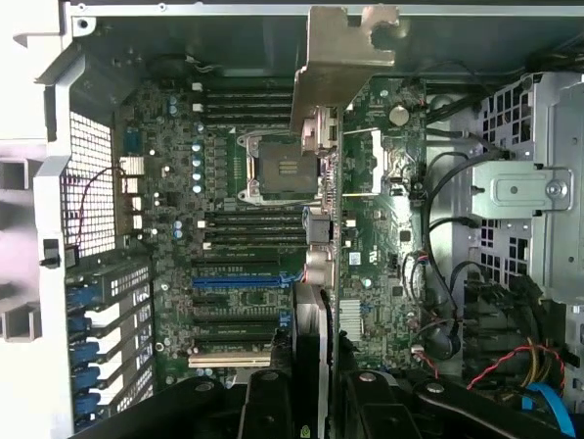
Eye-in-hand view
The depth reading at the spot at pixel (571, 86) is thirty-two centimetres.
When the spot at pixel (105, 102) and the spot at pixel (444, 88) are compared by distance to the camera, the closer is the spot at pixel (105, 102).
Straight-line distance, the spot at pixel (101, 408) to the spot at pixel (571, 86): forty-six centimetres.
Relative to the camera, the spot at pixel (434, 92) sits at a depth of forty-one centimetres.
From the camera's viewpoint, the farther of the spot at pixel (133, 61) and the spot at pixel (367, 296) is the spot at pixel (367, 296).
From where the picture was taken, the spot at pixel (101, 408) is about twenty-nine centimetres away.
